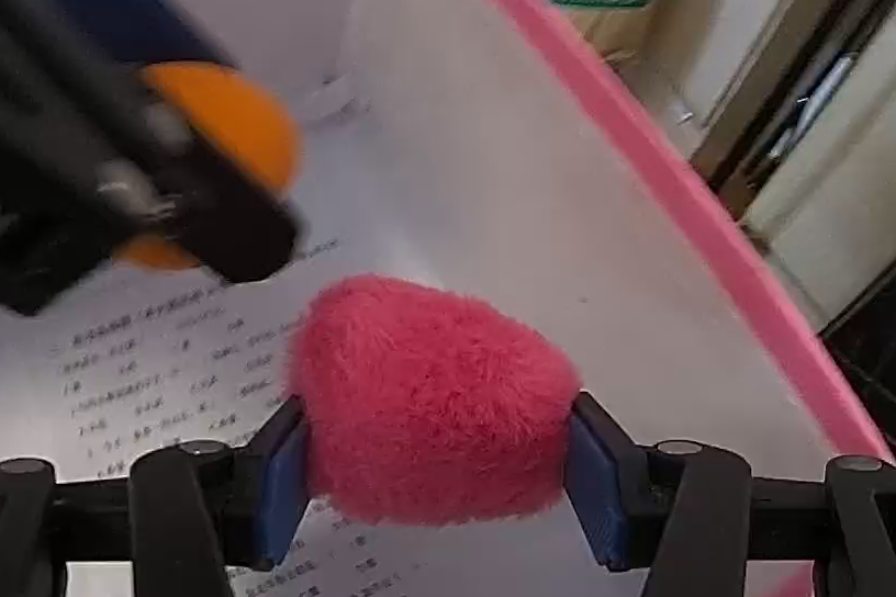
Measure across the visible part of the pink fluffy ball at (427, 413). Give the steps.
True span ≈ 4.2 cm
Edges: (407, 524), (449, 293)
Apparent span = √((449 − 407)² + (524 − 293)²) = 235 px
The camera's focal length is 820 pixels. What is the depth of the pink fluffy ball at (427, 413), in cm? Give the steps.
Depth = focal length × true span ÷ apparent span = 820 × 4.2 ÷ 235 = 14.7 cm
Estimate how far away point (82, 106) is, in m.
0.085
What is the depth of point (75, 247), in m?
0.079
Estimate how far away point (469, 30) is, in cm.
20.6
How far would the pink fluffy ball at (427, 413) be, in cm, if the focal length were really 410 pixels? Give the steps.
Depth = focal length × true span ÷ apparent span = 410 × 4.2 ÷ 235 = 7.3 cm
